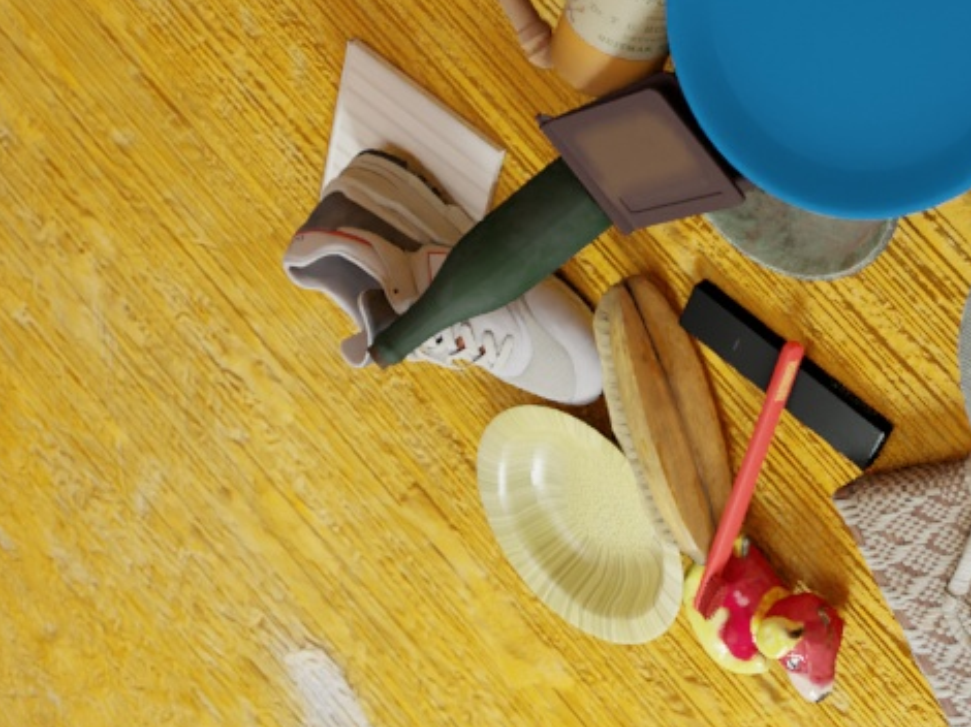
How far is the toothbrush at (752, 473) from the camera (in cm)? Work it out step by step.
Opposite edges: (793, 342), (699, 607)
Real span parallel to the image plane: about 17.3 cm
Span in pixels = sqrt((793 - 699)^2 + (607 - 342)^2) = 281 px
Focal length: about 1900 px
Depth = focal length * real span / span in pixels = 1900 * 17.3 / 281 = 117.0 cm
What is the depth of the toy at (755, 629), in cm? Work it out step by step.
Opposite edges: (691, 570), (833, 687)
Real span parallel to the image plane: about 11.9 cm
Span in pixels = sqrt((833 - 691)^2 + (687 - 570)^2) = 184 px
Depth = focal length * real span / span in pixels = 1900 * 11.9 / 184 = 122.9 cm
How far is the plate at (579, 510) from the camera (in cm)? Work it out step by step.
Opposite edges: (509, 409), (645, 643)
Real span parallel to the image plane: about 18.7 cm
Span in pixels = sqrt((645 - 509)^2 + (643 - 409)^2) = 271 px
Depth = focal length * real span / span in pixels = 1900 * 18.7 / 271 = 131.1 cm
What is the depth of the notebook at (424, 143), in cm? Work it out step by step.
Opposite edges: (331, 119), (505, 160)
Real span parallel to the image plane: about 12.5 cm
Span in pixels = sqrt((505 - 331)^2 + (160 - 119)^2) = 179 px
Depth = focal length * real span / span in pixels = 1900 * 12.5 / 179 = 132.7 cm
